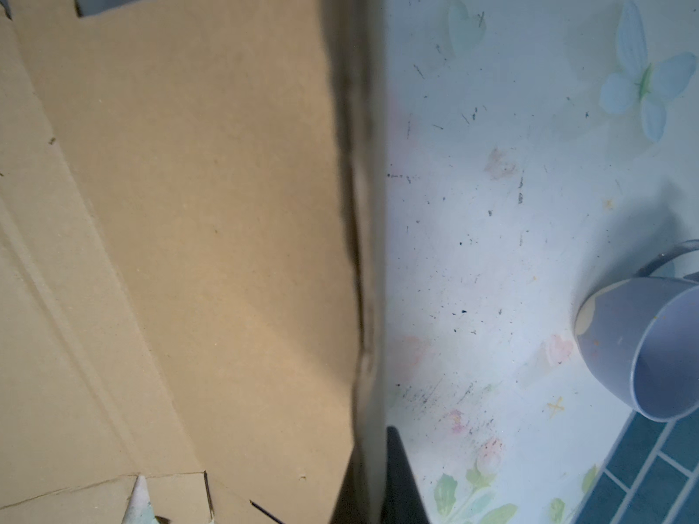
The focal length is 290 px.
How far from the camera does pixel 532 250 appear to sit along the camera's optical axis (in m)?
0.27

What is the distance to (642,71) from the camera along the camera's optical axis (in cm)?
26.0

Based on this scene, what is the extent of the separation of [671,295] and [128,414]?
16.16 inches

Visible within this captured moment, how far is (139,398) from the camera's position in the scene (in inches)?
7.80

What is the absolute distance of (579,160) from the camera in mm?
265

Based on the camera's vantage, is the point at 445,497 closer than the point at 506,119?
No

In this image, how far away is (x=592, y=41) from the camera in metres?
0.25

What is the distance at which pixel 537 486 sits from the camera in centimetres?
32.8

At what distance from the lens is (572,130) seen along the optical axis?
259 mm

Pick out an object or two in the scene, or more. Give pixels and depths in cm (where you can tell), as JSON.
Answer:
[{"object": "cardboard", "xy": [175, 227]}, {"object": "purple mug", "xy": [660, 345], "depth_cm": 27.7}]

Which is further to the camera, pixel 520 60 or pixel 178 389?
pixel 520 60

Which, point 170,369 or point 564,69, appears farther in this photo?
point 564,69

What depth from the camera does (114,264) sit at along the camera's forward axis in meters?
0.17

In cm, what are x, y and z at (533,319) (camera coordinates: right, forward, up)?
(19.0, 28.6, -5.6)

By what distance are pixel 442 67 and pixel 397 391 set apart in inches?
10.41

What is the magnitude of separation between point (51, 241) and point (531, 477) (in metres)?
0.47

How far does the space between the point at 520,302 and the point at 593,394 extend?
6.44 inches

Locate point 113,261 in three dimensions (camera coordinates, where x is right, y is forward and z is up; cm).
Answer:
(-12.2, 16.6, 0.0)
